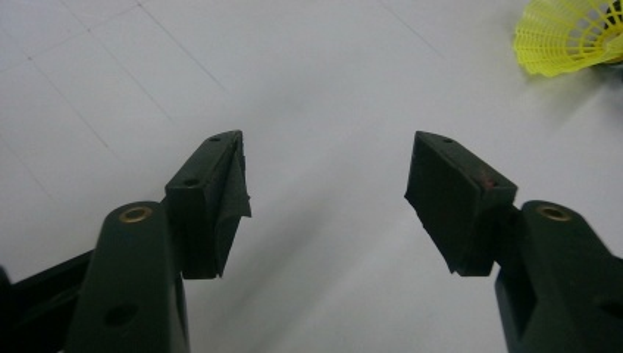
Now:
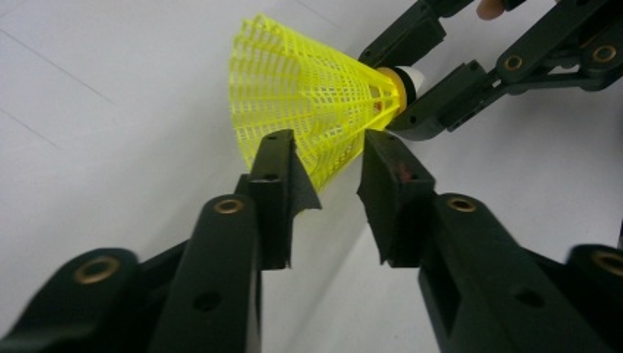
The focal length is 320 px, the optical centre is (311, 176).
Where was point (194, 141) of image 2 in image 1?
[291, 140]
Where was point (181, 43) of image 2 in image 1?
[293, 47]
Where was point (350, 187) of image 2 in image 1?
hidden
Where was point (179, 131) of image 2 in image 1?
[279, 128]
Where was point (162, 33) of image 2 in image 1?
[278, 34]
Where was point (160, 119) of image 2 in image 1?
[264, 114]
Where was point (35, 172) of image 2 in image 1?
[151, 141]
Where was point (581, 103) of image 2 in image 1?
out of view
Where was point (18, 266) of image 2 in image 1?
hidden
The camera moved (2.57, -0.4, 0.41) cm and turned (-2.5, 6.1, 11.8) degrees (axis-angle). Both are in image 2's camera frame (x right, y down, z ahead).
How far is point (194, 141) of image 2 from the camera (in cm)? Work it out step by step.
In image 1: (291, 140)
Lens distortion: small
With the camera's turn undone = (291, 140) rotated by (2.5, -6.1, -11.8) degrees = (248, 134)
Disparity in x = 248 − 194 = 54 px
Pixels from centre = 248 − 311 = -63 px
Depth = (focal length × move right − pixels from centre × move ahead) ÷ disparity = (320 × 2.57 − (-63) × 0.41) ÷ 54 = (822.4 − (-25.83)) ÷ 54 = 848.23 ÷ 54 = 15.7 cm
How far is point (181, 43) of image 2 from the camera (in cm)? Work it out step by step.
In image 1: (293, 47)
Lens distortion: small
With the camera's turn undone = (293, 47) rotated by (2.5, -6.1, -11.8) degrees = (229, 39)
Disparity in x = 229 − 181 = 48 px
Pixels from centre = 229 − 311 = -82 px
Depth = (focal length × move right − pixels from centre × move ahead) ÷ disparity = (320 × 2.57 − (-82) × 0.41) ÷ 48 = (822.4 − (-33.62)) ÷ 48 = 856.02 ÷ 48 = 17.8 cm
